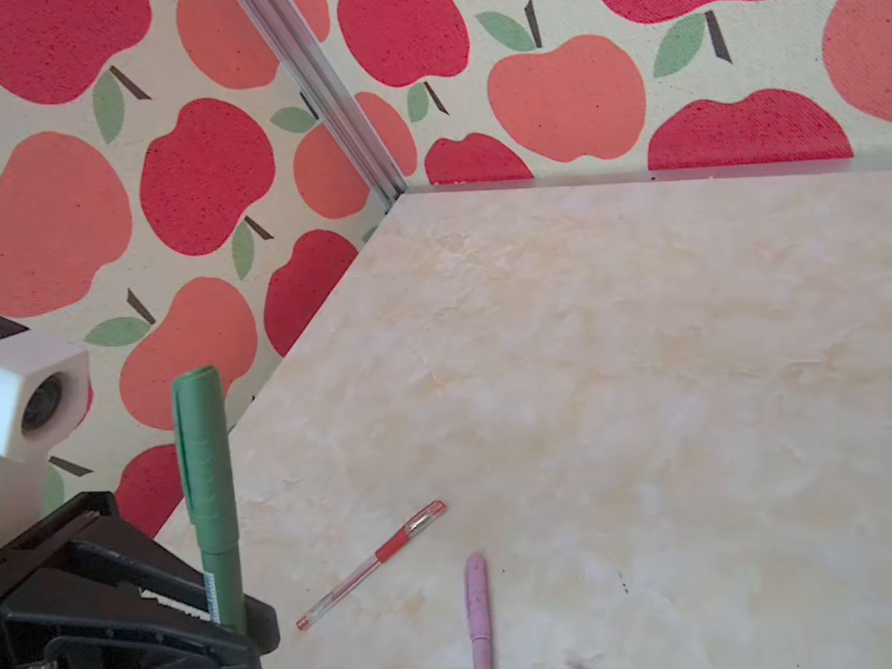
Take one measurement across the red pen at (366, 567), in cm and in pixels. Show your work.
Real size ~ 15.4 cm
Edge pixels: (297, 628), (442, 502)
Size in pixels = sqrt((442 - 297)**2 + (628 - 502)**2) = 192 px
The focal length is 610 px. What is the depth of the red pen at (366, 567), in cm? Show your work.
Depth = focal length * real size / size in pixels = 610 * 15.4 / 192 = 48.9 cm
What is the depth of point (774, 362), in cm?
42.3
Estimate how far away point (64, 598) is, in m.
0.198
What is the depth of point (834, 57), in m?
0.472
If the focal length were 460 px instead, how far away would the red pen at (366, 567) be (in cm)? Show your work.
Depth = focal length * real size / size in pixels = 460 * 15.4 / 192 = 36.9 cm
